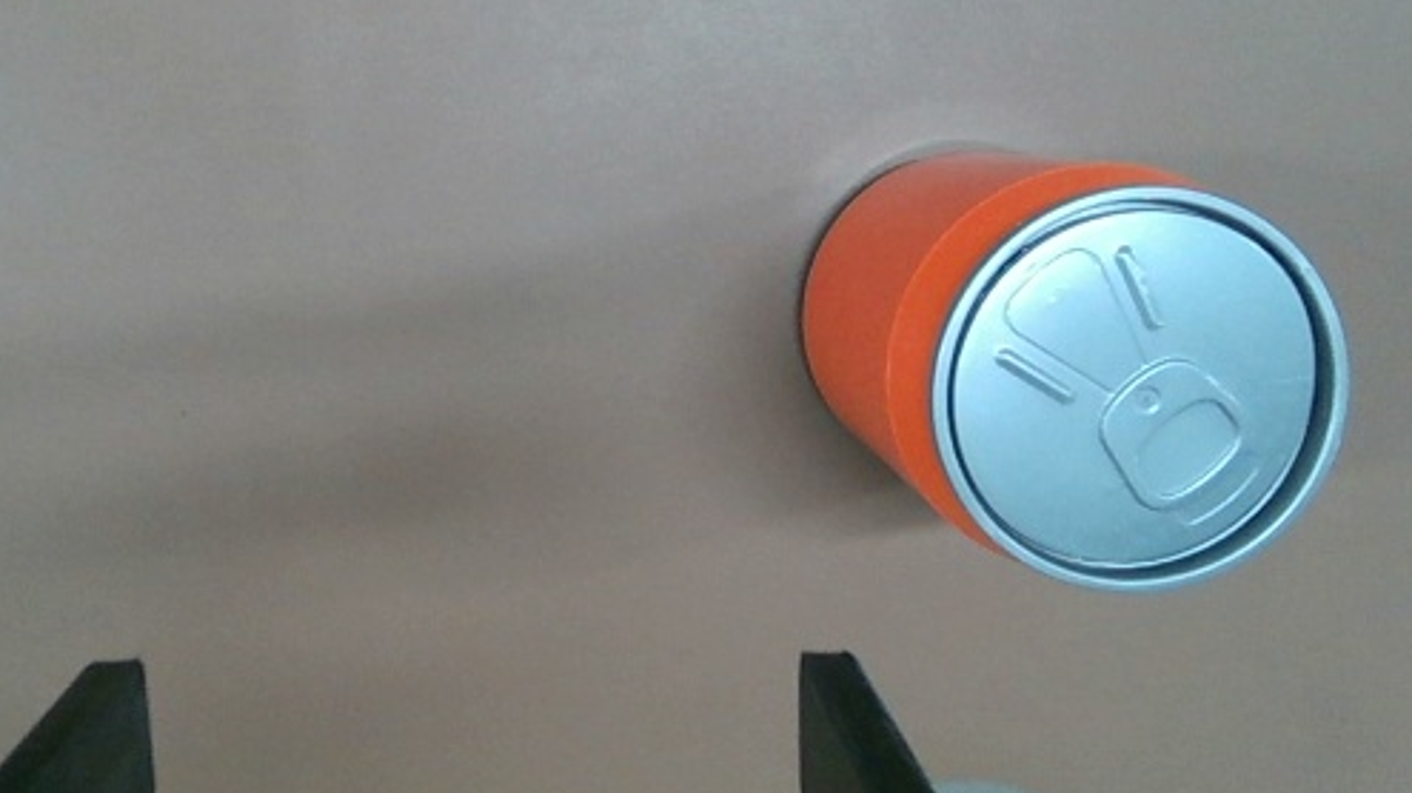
Query: Please estimate the real-world length of the can at pixel (x=1085, y=352), taking its longest visible dimension. (Unit: mm)
Result: 253 mm
Query: How far into the scene is the can at pixel (x=1085, y=352), counting from the camera (mm)?
Result: 437 mm
Query: What would you say the width of the can at pixel (x=1085, y=352) is (mm)?
Result: 164 mm
